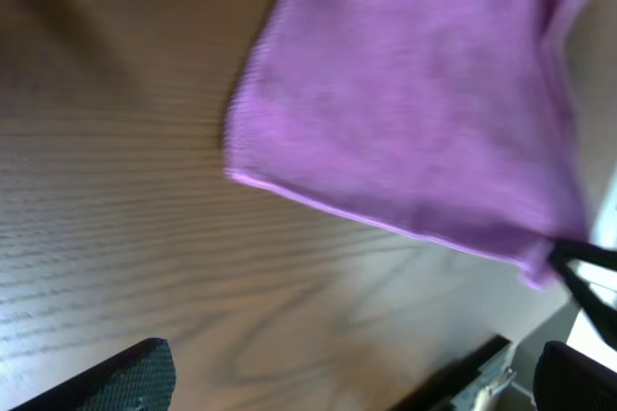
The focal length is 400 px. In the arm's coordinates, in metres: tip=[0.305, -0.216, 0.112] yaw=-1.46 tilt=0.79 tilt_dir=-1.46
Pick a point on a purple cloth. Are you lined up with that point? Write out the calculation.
Purple cloth: at (400, 126)
Going straight down, the gripper lands at: (152, 209)
Error right in the picture ≈ 0.157 m
Error up in the picture ≈ 0.015 m
Picture right, in the arm's axes = (cos(yaw), sin(yaw)) = (cos(-1.46), sin(-1.46)) = (0.111, -0.994)
Picture up, in the arm's axes = (-sin(yaw), cos(yaw)) = (0.994, 0.111)
Move = error right * picture right + error up * picture up = 0.157 * (0.111, -0.994) + 0.015 * (0.994, 0.111) = (0.032, -0.154) m
New position = tip + move = (0.305, -0.216) + (0.032, -0.154) = (0.337, -0.370) m
Distance to move = sqrt(0.032^2 + (-0.154)^2) = 0.157 m
Lined up (within 0.02 m)? 0.157 >= 0.02, so no
